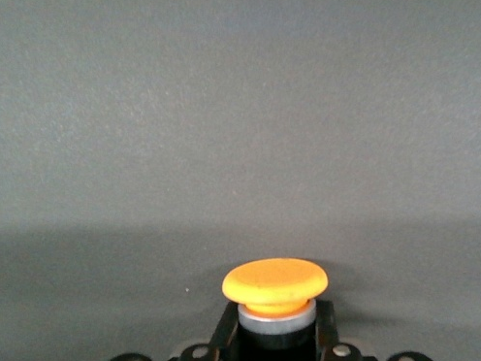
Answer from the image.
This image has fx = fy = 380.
gripper aperture needed for the yellow-capped button switch? Reply in plain English. -> The yellow-capped button switch: about 0.039 meters.
